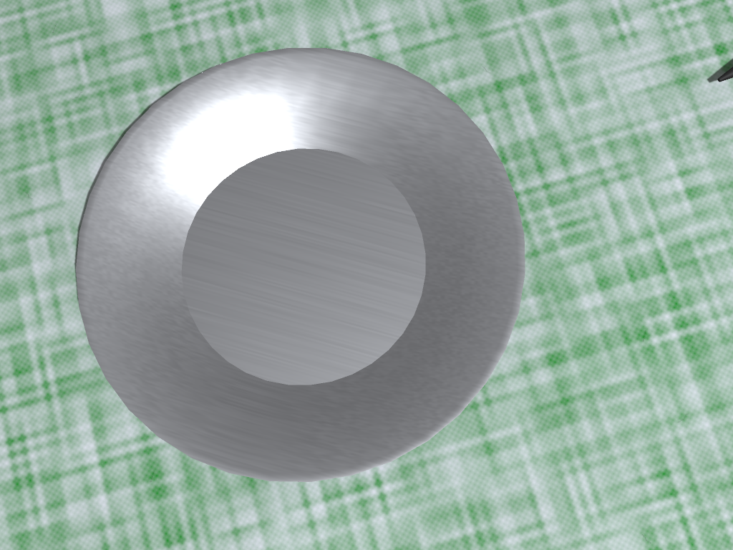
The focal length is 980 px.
Query: Can you estimate how wide the plate located at (301, 264) actually is? Answer in mm. No need to be exact. Write numbers in words.
Result: one hundred seventy-eight millimetres
Query: What's the z-distance of the plate located at (301, 264) from the camera? Answer in mm. No need to be exact. Write numbers in words.
Result: four hundred four millimetres
